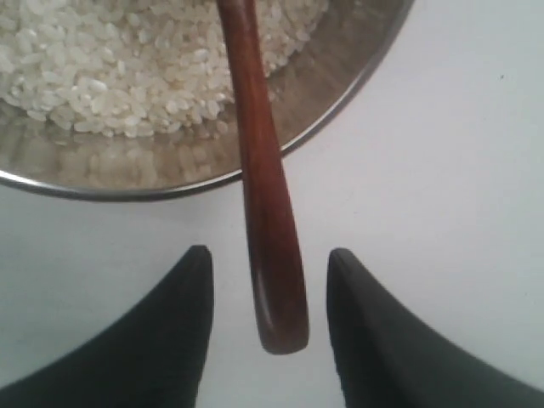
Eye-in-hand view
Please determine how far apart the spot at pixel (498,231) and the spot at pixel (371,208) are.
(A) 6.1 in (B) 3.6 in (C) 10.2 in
(B) 3.6 in
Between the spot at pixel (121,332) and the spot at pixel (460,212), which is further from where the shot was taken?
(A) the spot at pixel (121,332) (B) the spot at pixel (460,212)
(B) the spot at pixel (460,212)
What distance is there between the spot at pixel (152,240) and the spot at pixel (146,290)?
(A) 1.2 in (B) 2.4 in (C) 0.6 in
(A) 1.2 in
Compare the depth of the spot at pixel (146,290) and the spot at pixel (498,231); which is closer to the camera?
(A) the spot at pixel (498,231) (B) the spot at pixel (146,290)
(B) the spot at pixel (146,290)
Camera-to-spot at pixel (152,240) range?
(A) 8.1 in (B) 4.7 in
(A) 8.1 in
